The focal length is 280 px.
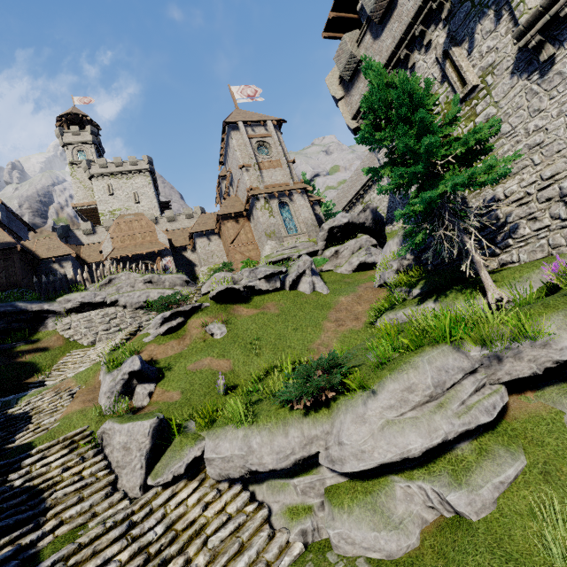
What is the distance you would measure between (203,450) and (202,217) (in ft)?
99.2

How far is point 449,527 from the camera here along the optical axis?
482 cm

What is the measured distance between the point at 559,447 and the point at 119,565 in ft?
28.4

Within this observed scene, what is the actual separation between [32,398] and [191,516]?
9682 millimetres

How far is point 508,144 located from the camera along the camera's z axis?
10.6m

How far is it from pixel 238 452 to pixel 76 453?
18.8ft

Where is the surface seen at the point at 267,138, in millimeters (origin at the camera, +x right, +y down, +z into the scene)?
(-1729, -16158, 31625)

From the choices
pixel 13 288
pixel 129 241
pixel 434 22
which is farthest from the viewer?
pixel 129 241

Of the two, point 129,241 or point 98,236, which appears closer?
point 129,241

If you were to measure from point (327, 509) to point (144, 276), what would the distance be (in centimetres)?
2023

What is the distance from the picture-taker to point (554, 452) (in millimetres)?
4832

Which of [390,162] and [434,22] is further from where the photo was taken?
[434,22]

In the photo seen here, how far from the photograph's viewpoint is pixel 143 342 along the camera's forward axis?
47.3 ft

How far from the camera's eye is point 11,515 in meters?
6.82

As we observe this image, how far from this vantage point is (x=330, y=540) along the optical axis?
5.99 metres

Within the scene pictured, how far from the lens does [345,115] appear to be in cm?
1741

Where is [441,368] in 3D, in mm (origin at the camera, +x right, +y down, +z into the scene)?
(3157, 1689, 5660)

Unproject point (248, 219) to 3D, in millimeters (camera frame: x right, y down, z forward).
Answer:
(-3861, -7087, 31281)

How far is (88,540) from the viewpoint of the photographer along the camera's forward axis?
6.25 meters

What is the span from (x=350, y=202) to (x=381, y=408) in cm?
3811

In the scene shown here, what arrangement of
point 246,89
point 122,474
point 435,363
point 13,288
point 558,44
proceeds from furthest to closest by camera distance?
point 246,89, point 13,288, point 558,44, point 122,474, point 435,363

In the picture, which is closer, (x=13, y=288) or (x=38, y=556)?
(x=38, y=556)

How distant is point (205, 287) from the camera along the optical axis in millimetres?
17641
